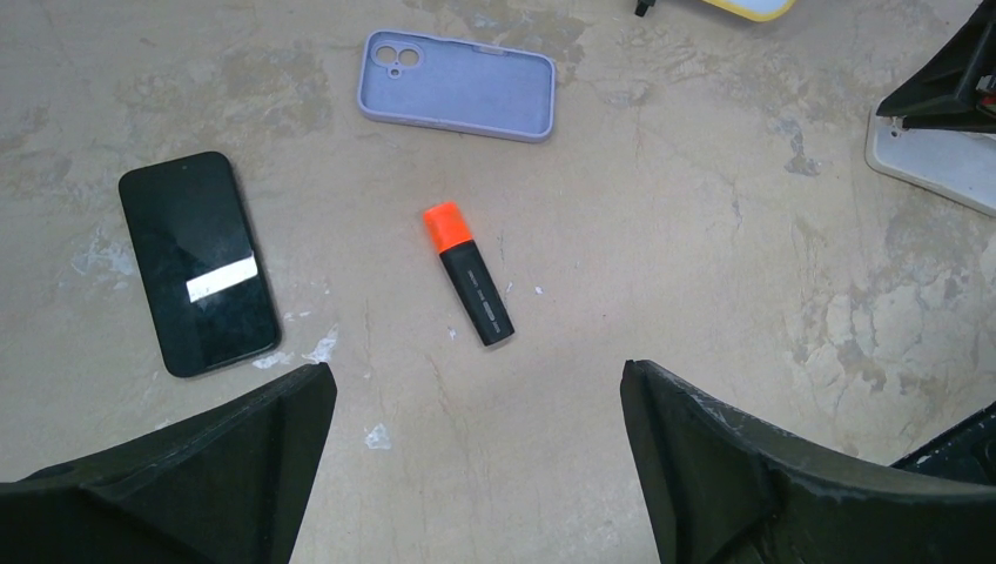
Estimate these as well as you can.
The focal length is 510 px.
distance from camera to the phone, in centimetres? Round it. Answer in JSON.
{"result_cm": 33}
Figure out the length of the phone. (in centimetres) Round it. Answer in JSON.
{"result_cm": 15}
